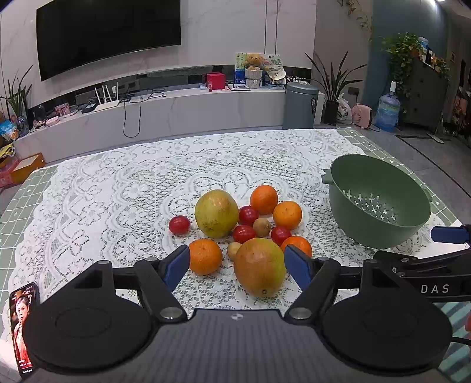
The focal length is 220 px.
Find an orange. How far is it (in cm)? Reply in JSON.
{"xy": [205, 256], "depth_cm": 25.5}
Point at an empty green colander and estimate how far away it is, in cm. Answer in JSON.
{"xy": [380, 200], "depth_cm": 38.0}
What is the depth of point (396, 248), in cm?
29.7
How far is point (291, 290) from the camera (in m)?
0.254
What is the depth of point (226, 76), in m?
1.662
